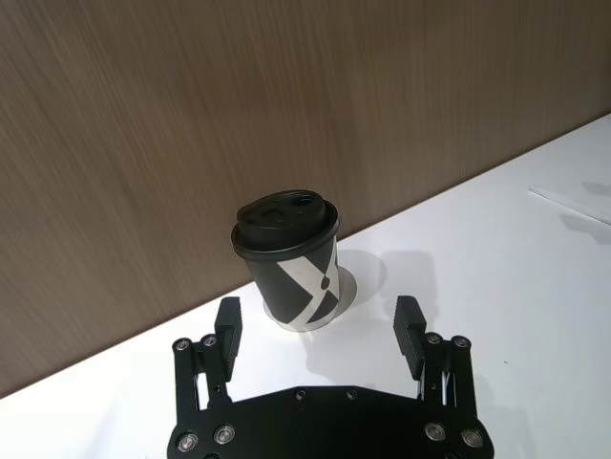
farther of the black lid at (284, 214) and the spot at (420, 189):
The spot at (420, 189).
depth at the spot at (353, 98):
378 mm.
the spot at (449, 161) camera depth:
467 mm.
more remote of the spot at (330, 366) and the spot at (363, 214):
The spot at (363, 214).
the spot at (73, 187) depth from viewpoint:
301 mm.
